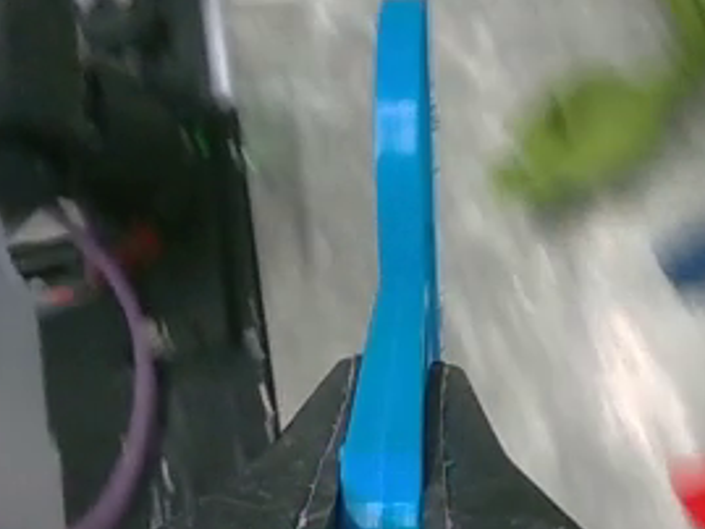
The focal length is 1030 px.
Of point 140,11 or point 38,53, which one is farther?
point 140,11

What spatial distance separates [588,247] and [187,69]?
0.217 metres

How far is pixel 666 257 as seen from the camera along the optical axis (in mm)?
366

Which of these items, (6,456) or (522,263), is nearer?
(522,263)

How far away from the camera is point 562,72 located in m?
0.400

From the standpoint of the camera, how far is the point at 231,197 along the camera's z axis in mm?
473

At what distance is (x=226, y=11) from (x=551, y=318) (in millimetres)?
225

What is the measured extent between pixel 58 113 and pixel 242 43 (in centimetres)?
12.9

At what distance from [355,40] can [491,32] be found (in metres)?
0.066

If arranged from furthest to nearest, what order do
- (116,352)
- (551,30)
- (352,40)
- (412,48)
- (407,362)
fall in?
1. (116,352)
2. (352,40)
3. (551,30)
4. (412,48)
5. (407,362)

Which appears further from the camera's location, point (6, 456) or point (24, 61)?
point (6, 456)

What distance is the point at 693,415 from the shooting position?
353 millimetres

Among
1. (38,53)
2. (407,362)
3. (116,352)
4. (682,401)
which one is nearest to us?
(407,362)

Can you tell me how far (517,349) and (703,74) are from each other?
123mm

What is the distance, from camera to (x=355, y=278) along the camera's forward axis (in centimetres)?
43.5

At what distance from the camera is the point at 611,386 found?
14.56 inches

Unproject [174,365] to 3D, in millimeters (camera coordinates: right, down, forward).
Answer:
(-80, 45, 474)

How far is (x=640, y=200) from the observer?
37.5 centimetres

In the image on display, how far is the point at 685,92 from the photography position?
369 millimetres

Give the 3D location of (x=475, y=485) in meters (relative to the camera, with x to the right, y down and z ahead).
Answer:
(0.011, 0.020, 0.094)

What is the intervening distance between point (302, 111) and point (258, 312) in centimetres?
9.2

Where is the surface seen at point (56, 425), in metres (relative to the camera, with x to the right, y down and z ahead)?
(-0.140, 0.077, 0.504)

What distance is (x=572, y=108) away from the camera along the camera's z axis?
1.229 feet
